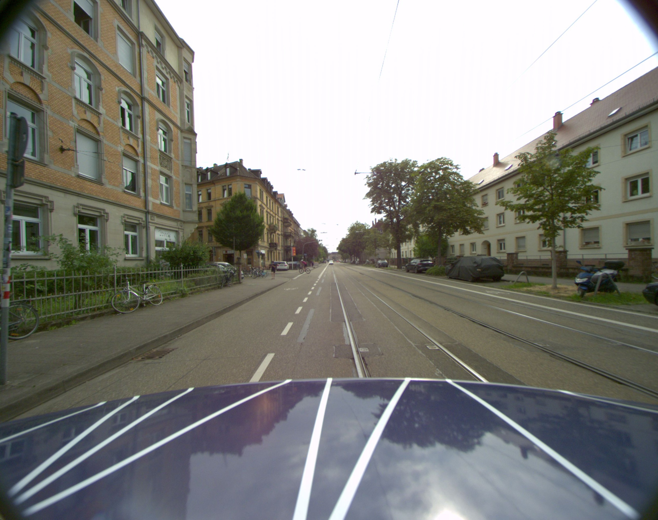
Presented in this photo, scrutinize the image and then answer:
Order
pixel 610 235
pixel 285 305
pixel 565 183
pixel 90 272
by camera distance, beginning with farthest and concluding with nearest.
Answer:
pixel 610 235, pixel 565 183, pixel 285 305, pixel 90 272

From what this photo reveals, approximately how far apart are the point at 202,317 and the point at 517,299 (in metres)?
11.7

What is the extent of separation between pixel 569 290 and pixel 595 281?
2047 millimetres

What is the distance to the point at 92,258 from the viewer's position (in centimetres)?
637

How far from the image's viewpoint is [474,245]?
1284 inches

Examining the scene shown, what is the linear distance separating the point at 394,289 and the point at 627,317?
7.73 m

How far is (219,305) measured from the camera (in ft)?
29.0

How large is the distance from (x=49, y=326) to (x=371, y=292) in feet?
35.1

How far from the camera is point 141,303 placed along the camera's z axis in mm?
7391

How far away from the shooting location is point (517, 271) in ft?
55.9

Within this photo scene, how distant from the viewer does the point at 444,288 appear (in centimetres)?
1255

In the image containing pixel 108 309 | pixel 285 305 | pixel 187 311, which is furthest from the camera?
pixel 285 305

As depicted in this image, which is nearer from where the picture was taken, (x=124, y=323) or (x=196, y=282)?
(x=124, y=323)

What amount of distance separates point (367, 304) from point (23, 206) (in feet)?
47.3

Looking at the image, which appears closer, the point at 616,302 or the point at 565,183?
the point at 616,302

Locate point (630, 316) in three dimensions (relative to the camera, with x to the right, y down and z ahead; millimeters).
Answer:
(8685, 1555, 6683)

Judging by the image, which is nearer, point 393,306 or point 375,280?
point 393,306

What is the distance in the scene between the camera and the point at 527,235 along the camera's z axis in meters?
23.3

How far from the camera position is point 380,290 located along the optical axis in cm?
1206

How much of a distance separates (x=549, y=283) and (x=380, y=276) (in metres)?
11.8

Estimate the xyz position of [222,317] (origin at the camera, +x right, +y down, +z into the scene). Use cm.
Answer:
(-351, 178, 755)

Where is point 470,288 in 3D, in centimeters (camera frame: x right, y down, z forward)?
(772, 142, 1275)

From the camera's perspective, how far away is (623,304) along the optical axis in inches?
303
